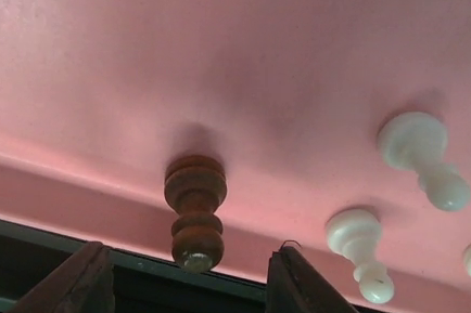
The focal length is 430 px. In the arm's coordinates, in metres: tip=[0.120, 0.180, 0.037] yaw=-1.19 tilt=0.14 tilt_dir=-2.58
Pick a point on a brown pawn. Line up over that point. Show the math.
Brown pawn: at (195, 179)
Spot straight below the gripper: (195, 268)
Offset right in the picture ≈ 0.001 m
Offset up in the picture ≈ 0.010 m
Picture right, in the arm's axes = (cos(yaw), sin(yaw)) = (cos(-1.19), sin(-1.19)) = (0.372, -0.928)
Picture up, in the arm's axes = (-sin(yaw), cos(yaw)) = (0.928, 0.372)
Move = offset right * picture right + offset up * picture up = 0.001 * (0.372, -0.928) + 0.010 * (0.928, 0.372) = (0.010, 0.003) m
New position = tip + move = (0.120, 0.180) + (0.010, 0.003) = (0.130, 0.183) m
Distance to move = sqrt(0.010^2 + 0.003^2) = 0.010 m
Lined up before moving (within 0.02 m)? 0.010 < 0.02, so yes
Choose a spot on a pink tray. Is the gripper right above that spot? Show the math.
Pink tray: at (65, 26)
Spot straight below the gripper: (195, 268)
Offset right in the picture ≈ -0.026 m
Offset up in the picture ≈ 0.047 m
Picture right, in the arm's axes = (cos(yaw), sin(yaw)) = (cos(-1.19), sin(-1.19)) = (0.372, -0.928)
Picture up, in the arm's axes = (-sin(yaw), cos(yaw)) = (0.928, 0.372)
Move = offset right * picture right + offset up * picture up = -0.026 * (0.372, -0.928) + 0.047 * (0.928, 0.372) = (0.034, 0.042) m
New position = tip + move = (0.120, 0.180) + (0.034, 0.042) = (0.154, 0.222) m
Distance to move = sqrt(0.034^2 + 0.042^2) = 0.054 m
Lined up (within 0.02 m)? 0.054 >= 0.02, so no
